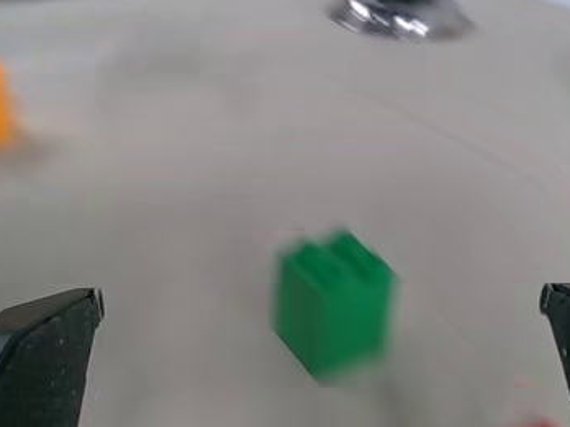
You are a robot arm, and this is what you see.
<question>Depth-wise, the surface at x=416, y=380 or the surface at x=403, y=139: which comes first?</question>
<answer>Looking at the surface at x=416, y=380 and the surface at x=403, y=139, the camera sits closer to the surface at x=416, y=380.</answer>
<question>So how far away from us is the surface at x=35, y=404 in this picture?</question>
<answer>The camera depth at the surface at x=35, y=404 is 7.5 centimeters.</answer>
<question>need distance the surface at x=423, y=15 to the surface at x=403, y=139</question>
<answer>The actual distance between the surface at x=423, y=15 and the surface at x=403, y=139 is close to 26.6 centimeters.</answer>
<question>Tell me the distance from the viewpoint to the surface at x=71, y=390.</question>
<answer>The camera sees the surface at x=71, y=390 at a depth of 8.9 centimeters.</answer>
